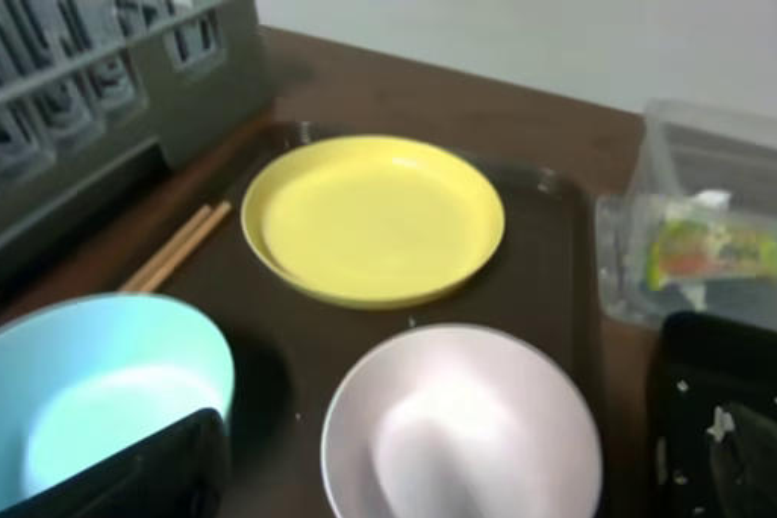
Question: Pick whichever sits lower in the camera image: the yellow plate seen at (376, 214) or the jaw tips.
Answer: the jaw tips

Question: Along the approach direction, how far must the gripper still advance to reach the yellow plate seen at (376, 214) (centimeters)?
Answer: 28.8

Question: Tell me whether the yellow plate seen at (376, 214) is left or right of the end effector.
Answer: left

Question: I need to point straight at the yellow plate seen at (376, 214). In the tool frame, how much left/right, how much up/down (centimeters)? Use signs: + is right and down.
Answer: (-6.6, 4.6)

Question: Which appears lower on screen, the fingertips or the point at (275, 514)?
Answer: the point at (275, 514)

